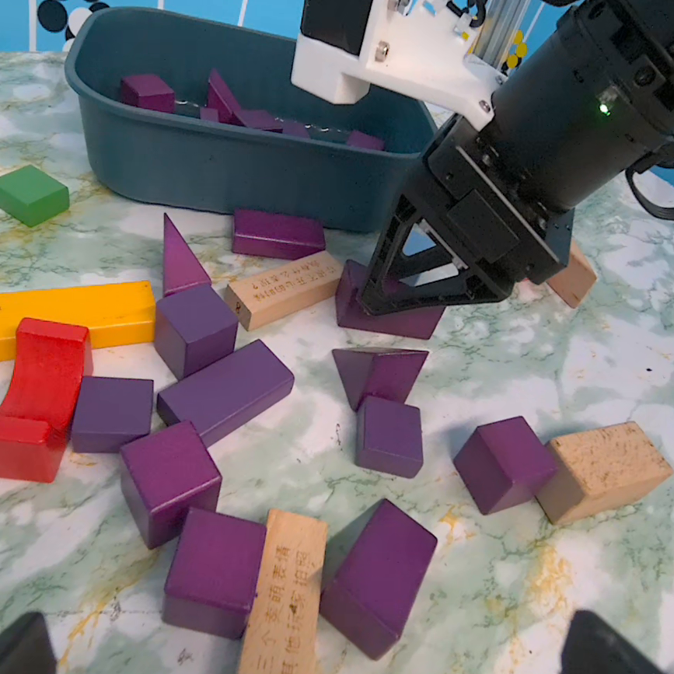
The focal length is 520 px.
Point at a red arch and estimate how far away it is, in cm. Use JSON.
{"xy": [43, 389], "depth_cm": 22.3}
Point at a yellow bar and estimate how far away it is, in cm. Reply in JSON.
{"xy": [50, 309], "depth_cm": 25.3}
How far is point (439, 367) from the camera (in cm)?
31.1
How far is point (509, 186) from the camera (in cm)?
20.3
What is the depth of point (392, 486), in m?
0.249
